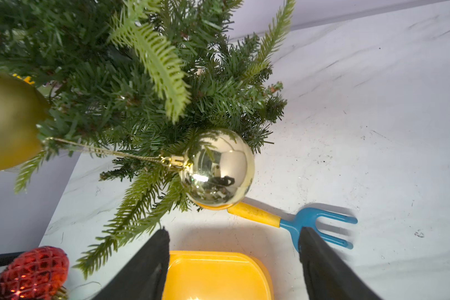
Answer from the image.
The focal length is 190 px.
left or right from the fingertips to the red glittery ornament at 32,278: Left
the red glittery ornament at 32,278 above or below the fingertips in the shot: Below
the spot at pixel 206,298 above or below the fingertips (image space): Below
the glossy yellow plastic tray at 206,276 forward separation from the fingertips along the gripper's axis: 138 mm
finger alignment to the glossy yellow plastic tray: 50 mm left, 295 mm down
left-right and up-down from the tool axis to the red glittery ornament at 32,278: 209 mm left, 127 mm down
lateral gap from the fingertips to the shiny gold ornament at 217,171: 11 mm left
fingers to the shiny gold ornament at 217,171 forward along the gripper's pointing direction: 43 mm
